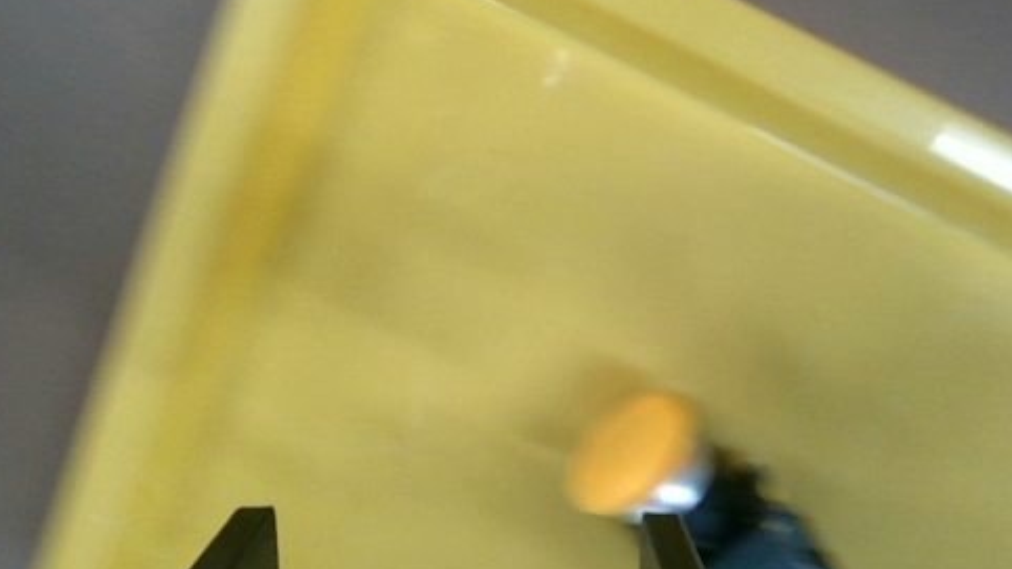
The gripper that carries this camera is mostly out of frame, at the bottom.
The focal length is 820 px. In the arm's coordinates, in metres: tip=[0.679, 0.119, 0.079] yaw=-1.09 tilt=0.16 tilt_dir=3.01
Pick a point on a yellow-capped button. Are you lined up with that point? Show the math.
Yellow-capped button: at (681, 488)
Going straight down, the gripper lands at: (503, 384)
Offset right in the picture ≈ 0.050 m
Offset up in the picture ≈ -0.015 m
Picture right, in the arm's axes = (cos(yaw), sin(yaw)) = (cos(-1.09), sin(-1.09)) = (0.462, -0.887)
Picture up, in the arm's axes = (-sin(yaw), cos(yaw)) = (0.887, 0.462)
Move = offset right * picture right + offset up * picture up = 0.050 * (0.462, -0.887) + (-0.015) * (0.887, 0.462) = (0.010, -0.051) m
Target = tip + move = (0.679, 0.119) + (0.010, -0.051) = (0.689, 0.068) m
Distance to move = sqrt(0.010^2 + (-0.051)^2) = 0.052 m
Lined up (within 0.02 m)? 0.052 >= 0.02, so no
